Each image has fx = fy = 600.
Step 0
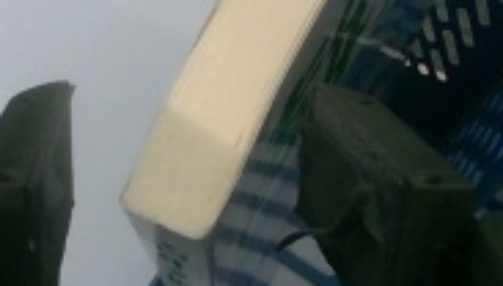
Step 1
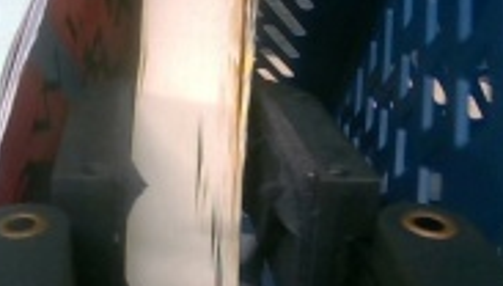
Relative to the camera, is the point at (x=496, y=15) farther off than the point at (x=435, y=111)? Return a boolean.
False
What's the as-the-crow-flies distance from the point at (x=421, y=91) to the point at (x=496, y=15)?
About 1.3 inches.
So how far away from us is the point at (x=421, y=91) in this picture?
About 4.8 inches.
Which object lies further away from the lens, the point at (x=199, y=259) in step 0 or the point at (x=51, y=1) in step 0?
The point at (x=51, y=1) in step 0.
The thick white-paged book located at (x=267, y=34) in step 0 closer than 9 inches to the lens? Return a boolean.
True
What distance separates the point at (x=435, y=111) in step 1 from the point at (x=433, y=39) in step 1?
About 0.6 inches.
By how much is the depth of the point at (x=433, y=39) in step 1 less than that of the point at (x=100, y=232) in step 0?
9.6 inches.
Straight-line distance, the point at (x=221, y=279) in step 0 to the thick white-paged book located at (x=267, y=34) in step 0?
About 2.5 inches.
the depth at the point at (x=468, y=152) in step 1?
About 3.5 inches.
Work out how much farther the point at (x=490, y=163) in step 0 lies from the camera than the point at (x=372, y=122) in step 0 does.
About 5.0 inches.
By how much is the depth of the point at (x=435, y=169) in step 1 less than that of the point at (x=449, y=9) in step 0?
8.1 inches.
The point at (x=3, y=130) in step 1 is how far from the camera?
About 2.8 inches.
